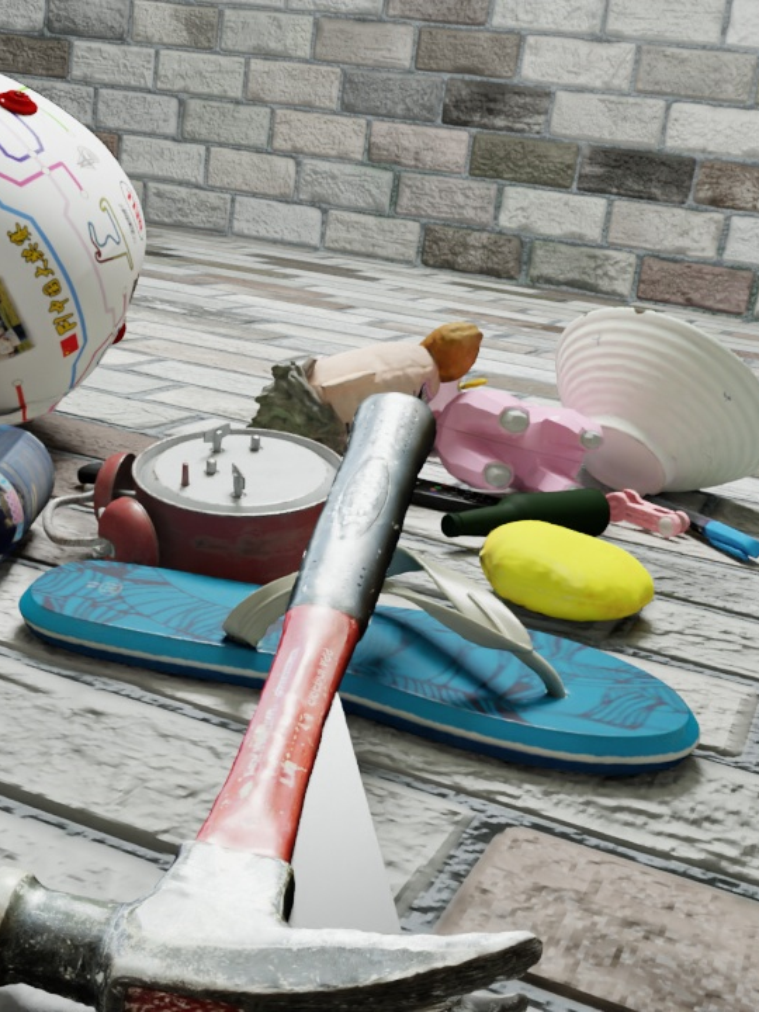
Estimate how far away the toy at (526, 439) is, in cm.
90.8
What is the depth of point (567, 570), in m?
0.664
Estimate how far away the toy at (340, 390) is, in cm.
88.0
